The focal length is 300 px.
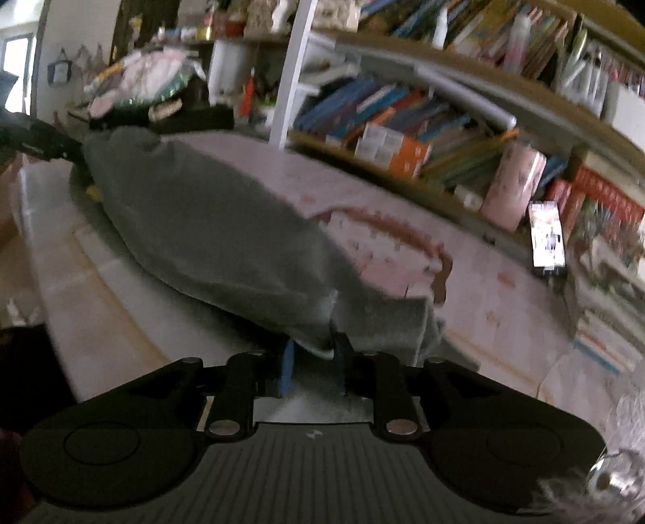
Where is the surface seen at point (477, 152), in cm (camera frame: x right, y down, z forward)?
(34.1, -24.0, 52.3)

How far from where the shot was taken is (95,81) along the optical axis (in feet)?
1.800

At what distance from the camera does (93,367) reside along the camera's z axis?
0.492ft

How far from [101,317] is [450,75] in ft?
2.439

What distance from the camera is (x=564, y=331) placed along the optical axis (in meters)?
0.311

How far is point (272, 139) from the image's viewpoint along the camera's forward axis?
712 millimetres

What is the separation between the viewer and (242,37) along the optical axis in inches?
28.12

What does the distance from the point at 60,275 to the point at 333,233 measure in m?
0.310

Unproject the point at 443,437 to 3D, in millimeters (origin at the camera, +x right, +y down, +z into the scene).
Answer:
(26, 34, 49)

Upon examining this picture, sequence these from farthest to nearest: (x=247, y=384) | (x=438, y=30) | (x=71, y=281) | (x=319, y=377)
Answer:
(x=438, y=30), (x=71, y=281), (x=319, y=377), (x=247, y=384)

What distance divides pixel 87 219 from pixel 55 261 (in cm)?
8.6

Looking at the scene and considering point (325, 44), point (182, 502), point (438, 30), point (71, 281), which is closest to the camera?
point (182, 502)

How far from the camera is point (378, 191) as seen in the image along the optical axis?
1.896ft

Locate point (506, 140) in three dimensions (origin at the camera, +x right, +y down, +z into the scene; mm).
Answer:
(390, -258, 473)

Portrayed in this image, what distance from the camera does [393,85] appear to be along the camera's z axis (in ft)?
1.881

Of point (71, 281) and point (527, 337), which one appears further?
point (527, 337)

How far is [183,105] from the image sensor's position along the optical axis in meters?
0.695

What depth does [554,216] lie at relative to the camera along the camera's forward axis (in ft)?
1.449

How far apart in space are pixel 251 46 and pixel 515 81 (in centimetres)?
89.1

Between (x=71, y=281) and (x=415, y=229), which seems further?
(x=415, y=229)

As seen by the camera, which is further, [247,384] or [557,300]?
[557,300]

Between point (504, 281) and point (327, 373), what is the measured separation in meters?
0.355

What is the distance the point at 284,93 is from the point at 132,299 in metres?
0.628
